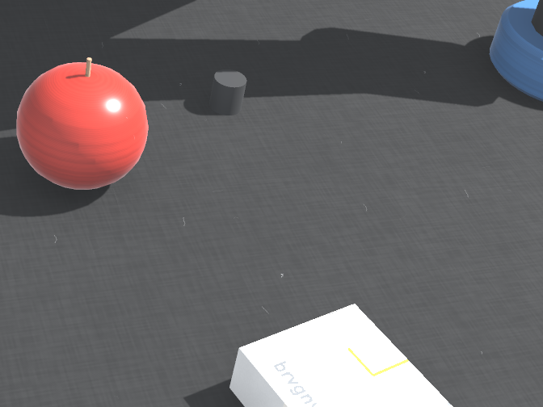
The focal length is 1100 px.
How far back from the lens is the cylinder at (227, 92)? [inches] A rough figure will do.
Around 26 inches.
Compare the depth of the spot at pixel (497, 3) and the spot at pixel (84, 151). Which is farther?
The spot at pixel (497, 3).
Report the depth value at the spot at pixel (212, 155). [inches] A rough figure will do.
Around 25 inches.
Which lies at a shorter distance from the camera: the spot at pixel (435, 199) or the spot at pixel (35, 93)?
The spot at pixel (35, 93).
How far off is the spot at pixel (411, 347) from whoever took this picture? [inches] A rough figure will do.
Around 21 inches.
what is distance of the spot at pixel (107, 74) to the camera
[inches] A rough figure will do.
Around 22 inches.
